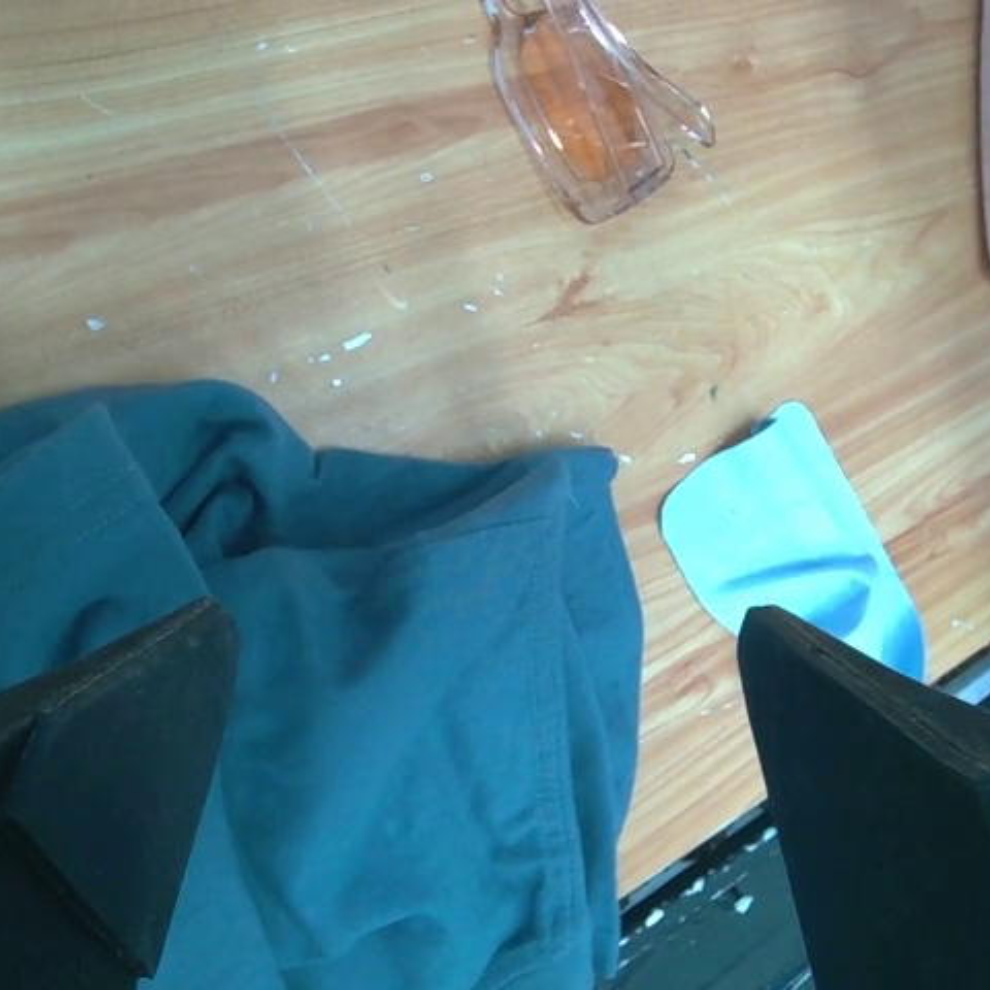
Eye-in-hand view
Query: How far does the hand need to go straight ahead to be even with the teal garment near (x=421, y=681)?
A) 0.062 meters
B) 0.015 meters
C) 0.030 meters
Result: C
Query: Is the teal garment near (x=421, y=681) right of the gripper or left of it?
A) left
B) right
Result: A
